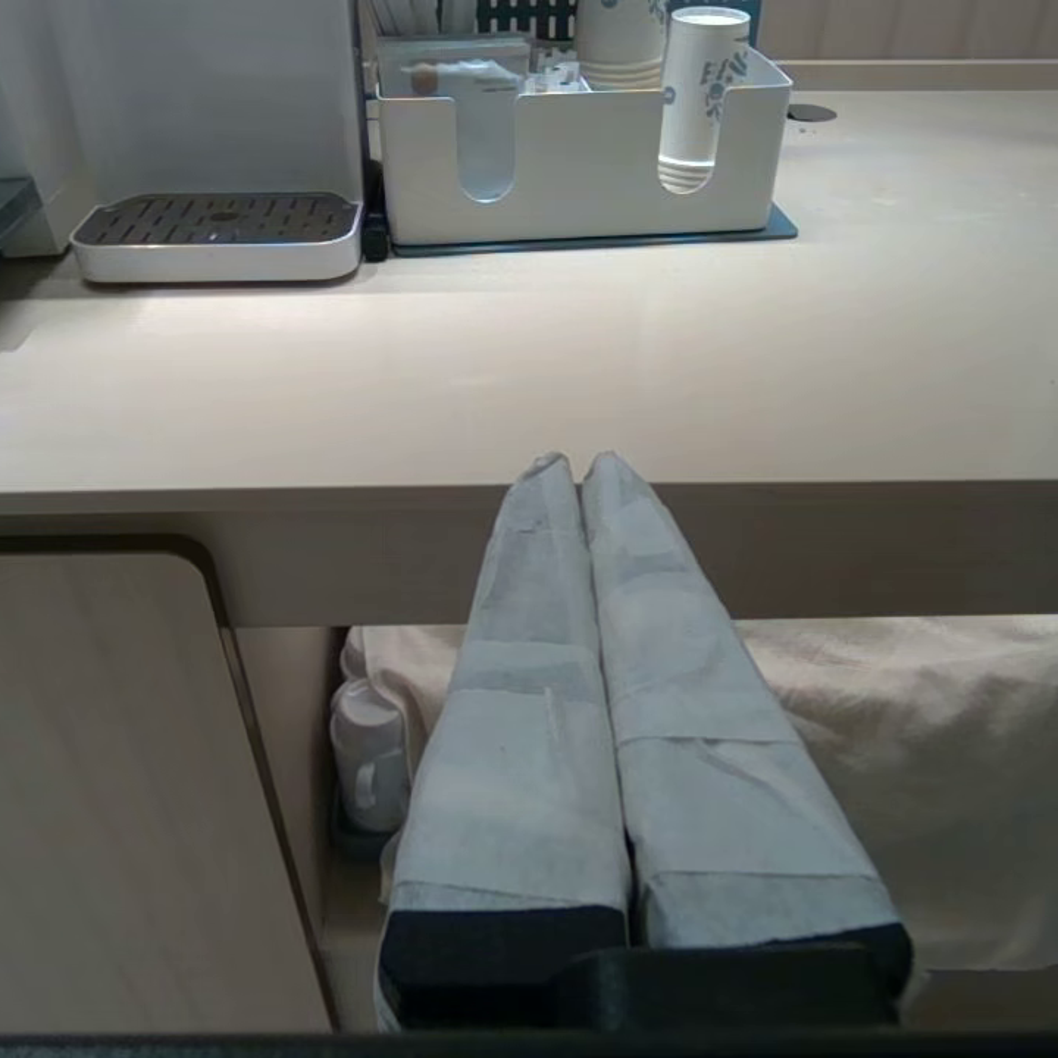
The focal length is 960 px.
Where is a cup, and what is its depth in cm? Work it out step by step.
Pixel: (603, 49)
Edge pixels: (576, 44), (664, 44)
Size in the image = 664 - 576 = 88 px
Real size ≈ 6.3 cm
Depth = focal length · real size / size in the image = 960 · 6.3 / 88 = 68.7 cm
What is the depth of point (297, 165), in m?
0.690
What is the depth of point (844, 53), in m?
1.004
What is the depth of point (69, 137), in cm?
65.9
